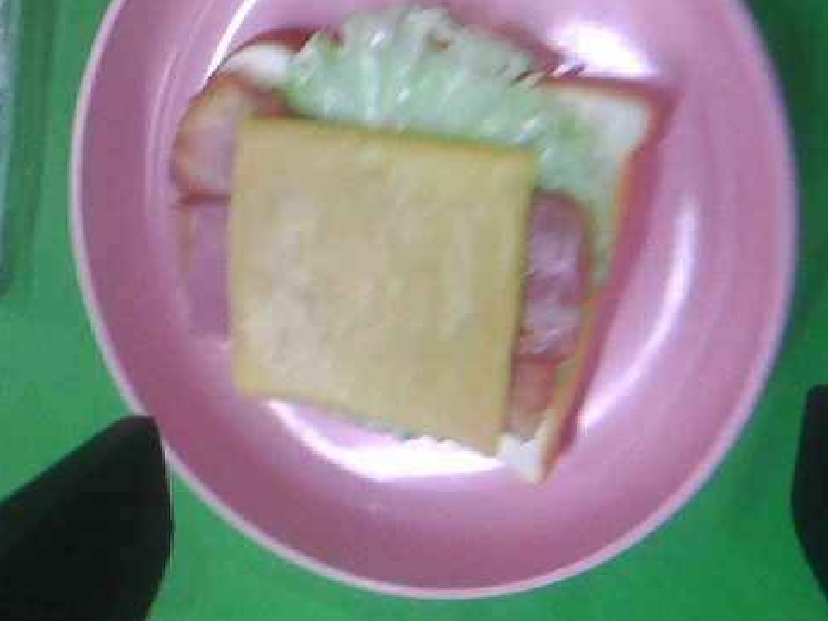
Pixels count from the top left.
1. Relative to my gripper, is the cheese on the left or the right? Use a full sentence.
Aligning the TCP with the cheese requires a shift to the left.
2. How much approach distance remains between the fingertips and the cheese? Use a full sentence.
The gripper's remaining advance to be level with the cheese is 4.5 inches.
